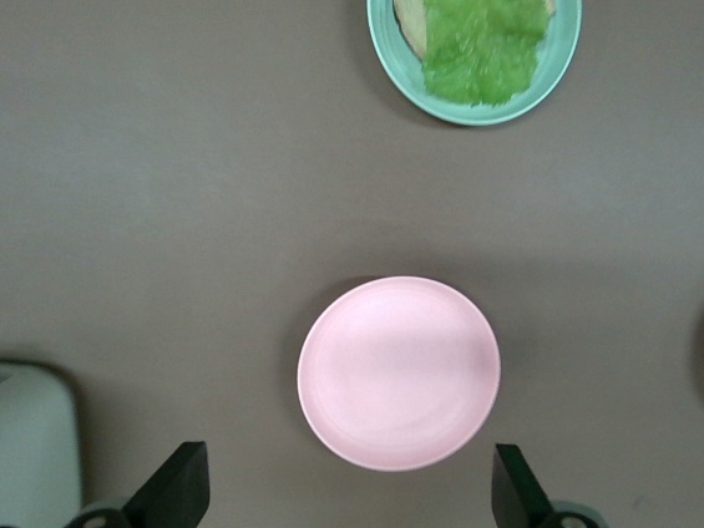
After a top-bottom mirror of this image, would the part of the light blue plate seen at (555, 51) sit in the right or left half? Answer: right
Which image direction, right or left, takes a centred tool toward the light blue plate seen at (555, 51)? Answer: right
